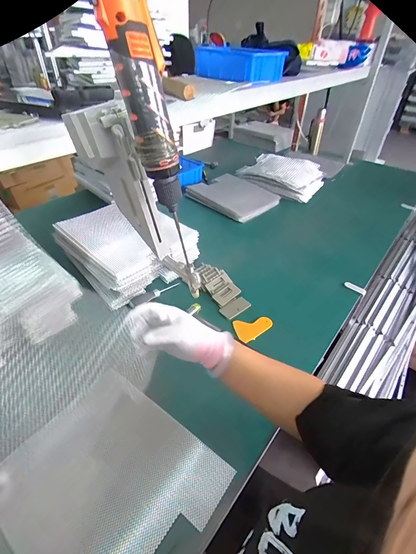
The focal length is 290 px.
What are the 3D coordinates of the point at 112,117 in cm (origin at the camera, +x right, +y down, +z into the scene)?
(-9.4, -15.6, 28.4)

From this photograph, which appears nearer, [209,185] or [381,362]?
[381,362]

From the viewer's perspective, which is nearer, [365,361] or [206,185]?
[365,361]

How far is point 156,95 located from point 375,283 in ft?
3.465

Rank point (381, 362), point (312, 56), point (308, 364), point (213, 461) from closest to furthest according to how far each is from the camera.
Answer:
point (213, 461) → point (381, 362) → point (312, 56) → point (308, 364)

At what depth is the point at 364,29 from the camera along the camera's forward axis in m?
1.606

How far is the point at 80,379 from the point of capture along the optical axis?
70.6 cm

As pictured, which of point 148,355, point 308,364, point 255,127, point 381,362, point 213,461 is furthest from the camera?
point 255,127

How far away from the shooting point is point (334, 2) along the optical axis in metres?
1.406

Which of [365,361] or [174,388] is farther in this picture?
[365,361]

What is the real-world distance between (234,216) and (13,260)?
772 mm

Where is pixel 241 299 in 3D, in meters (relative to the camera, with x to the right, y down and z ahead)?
(0.094, 0.064, 0.805)

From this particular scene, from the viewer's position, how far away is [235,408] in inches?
19.90

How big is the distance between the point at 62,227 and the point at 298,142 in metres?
1.543

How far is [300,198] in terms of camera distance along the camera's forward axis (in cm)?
127.9

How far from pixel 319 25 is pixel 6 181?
2236 mm

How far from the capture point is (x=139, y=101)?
0.807 ft

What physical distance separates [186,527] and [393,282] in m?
0.968

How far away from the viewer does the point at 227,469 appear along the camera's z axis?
0.501m

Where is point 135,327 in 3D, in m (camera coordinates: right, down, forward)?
(-0.105, 0.074, 0.422)

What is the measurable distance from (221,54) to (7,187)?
207.7 cm

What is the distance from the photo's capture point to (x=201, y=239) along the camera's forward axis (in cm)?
136.0

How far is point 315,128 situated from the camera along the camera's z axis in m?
1.703
